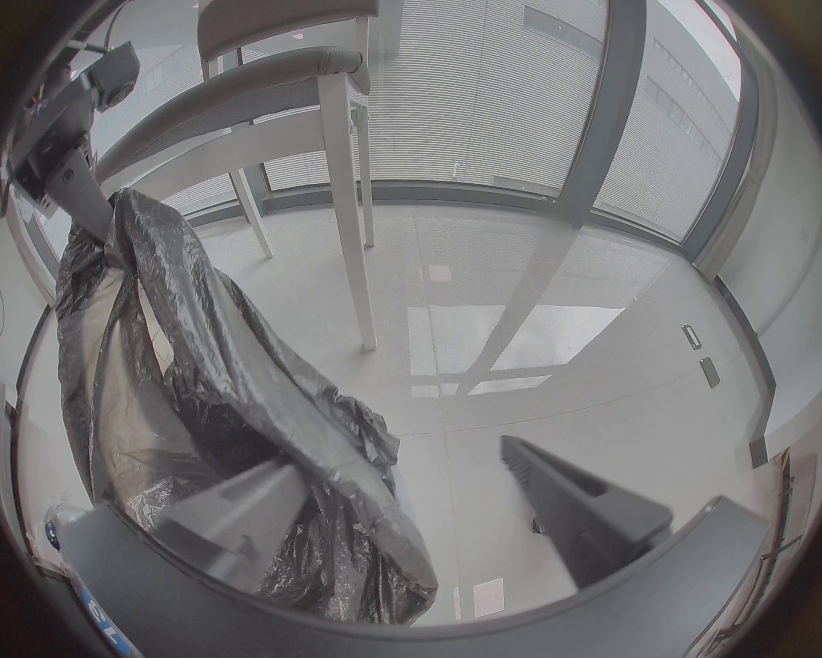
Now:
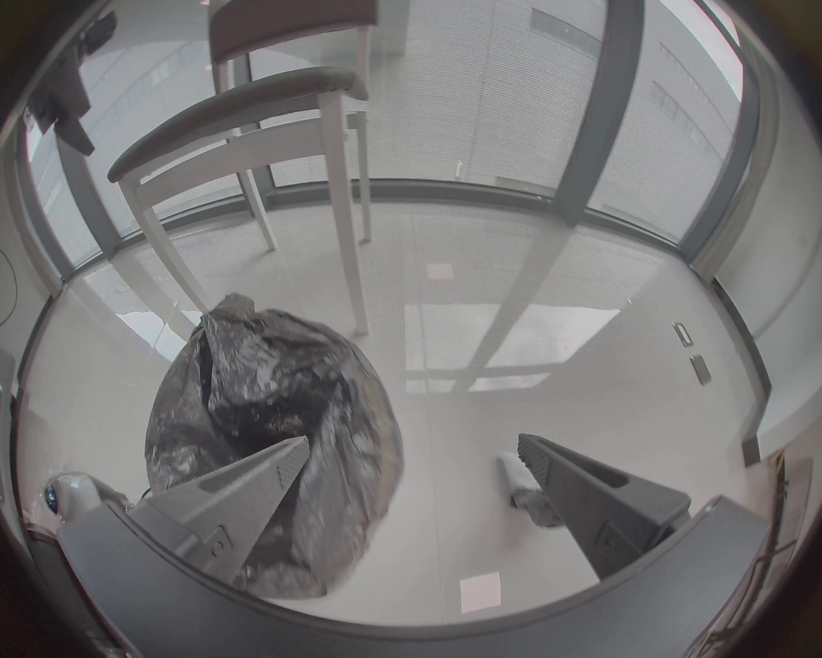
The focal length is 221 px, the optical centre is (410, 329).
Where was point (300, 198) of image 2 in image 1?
[297, 202]
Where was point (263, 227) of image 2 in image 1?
[259, 233]
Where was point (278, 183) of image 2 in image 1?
[273, 186]
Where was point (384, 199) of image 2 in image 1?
[382, 201]
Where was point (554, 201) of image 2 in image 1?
[558, 201]
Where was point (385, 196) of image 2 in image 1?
[383, 198]
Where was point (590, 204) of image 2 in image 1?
[594, 204]
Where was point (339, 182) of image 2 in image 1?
[343, 181]
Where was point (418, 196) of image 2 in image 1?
[419, 198]
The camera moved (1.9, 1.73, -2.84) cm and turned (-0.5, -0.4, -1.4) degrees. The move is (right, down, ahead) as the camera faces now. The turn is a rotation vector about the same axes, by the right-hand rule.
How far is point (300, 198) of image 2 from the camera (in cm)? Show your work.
In image 1: (297, 202)
Lens distortion: too large to triangulate
Depth by eye ≈ 84.1 cm
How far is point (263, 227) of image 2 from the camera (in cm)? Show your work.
In image 1: (259, 233)
Lens distortion: too large to triangulate
Depth by eye ≈ 59.0 cm
